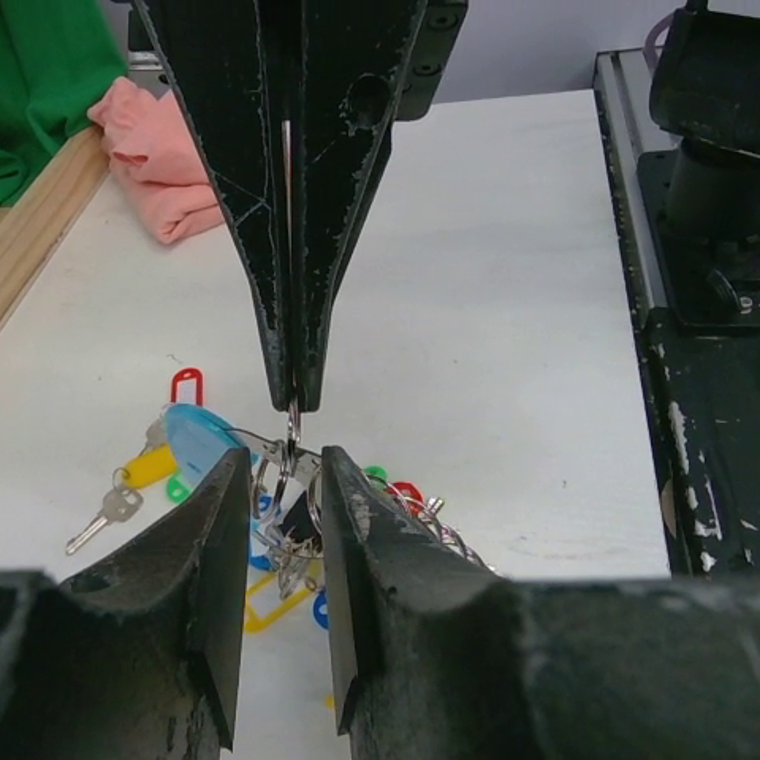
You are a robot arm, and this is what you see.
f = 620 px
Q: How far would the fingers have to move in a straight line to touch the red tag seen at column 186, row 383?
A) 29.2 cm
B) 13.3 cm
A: A
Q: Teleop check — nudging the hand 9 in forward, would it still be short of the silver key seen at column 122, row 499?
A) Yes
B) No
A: B
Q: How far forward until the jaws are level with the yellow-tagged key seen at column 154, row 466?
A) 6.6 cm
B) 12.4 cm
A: B
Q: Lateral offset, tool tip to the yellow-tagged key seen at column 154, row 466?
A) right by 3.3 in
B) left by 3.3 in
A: B
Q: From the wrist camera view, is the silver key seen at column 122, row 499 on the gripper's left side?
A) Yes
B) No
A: A
